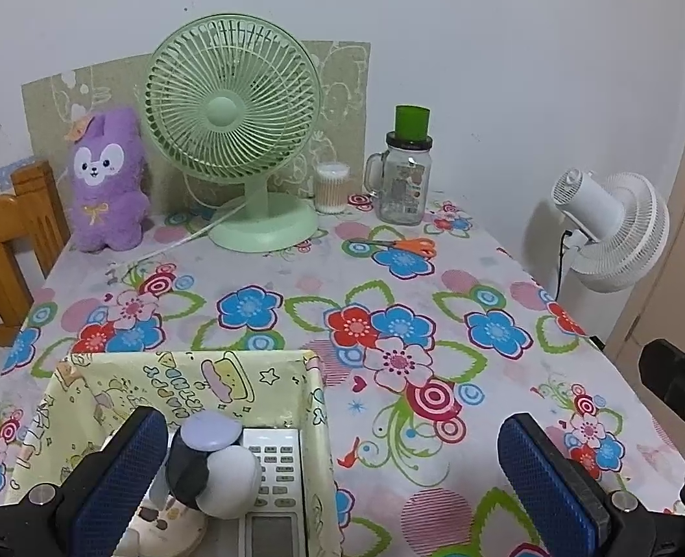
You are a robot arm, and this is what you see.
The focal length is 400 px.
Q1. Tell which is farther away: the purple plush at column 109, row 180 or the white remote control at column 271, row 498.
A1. purple plush

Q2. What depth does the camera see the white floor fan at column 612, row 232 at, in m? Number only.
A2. 0.709

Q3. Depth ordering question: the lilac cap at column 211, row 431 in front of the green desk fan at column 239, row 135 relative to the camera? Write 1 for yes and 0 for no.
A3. 1

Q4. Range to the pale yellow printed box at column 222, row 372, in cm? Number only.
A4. 26.3

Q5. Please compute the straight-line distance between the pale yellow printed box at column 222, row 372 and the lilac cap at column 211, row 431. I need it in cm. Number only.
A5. 4.5

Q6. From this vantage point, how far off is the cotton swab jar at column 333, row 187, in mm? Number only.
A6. 641

